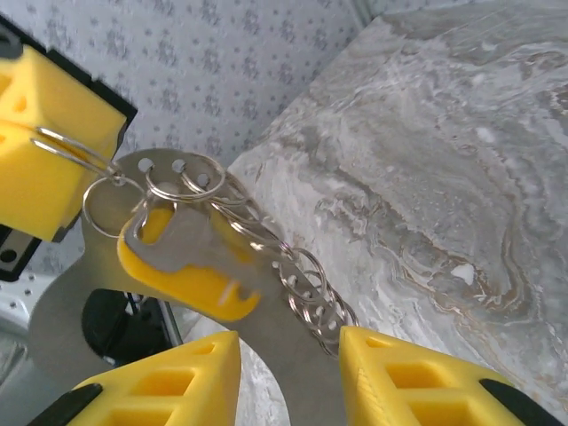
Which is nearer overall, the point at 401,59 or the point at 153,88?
the point at 401,59

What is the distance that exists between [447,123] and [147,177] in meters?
0.433

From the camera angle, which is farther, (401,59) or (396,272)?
(401,59)

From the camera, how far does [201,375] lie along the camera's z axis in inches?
2.67

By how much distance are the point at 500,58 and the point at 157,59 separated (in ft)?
1.873

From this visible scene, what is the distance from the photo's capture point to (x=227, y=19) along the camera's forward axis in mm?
685

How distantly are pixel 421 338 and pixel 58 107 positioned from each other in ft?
1.020

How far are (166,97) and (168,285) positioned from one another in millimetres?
657

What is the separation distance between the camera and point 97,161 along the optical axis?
9.6cm

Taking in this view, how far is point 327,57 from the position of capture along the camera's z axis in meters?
0.817

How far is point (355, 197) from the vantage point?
45.9 cm

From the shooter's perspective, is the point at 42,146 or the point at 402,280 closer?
the point at 42,146

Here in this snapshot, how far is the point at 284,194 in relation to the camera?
1.824 ft

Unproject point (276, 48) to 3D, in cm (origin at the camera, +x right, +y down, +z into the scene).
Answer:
(-1.9, -36.0, 75.2)

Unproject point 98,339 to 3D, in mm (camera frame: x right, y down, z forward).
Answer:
(-227, 154, 419)

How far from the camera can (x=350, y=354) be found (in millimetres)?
81

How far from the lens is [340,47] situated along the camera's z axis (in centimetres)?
82.2

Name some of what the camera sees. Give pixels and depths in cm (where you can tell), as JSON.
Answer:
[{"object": "keyring", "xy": [69, 146]}, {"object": "yellow-capped key", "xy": [182, 257], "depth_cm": 11.0}]
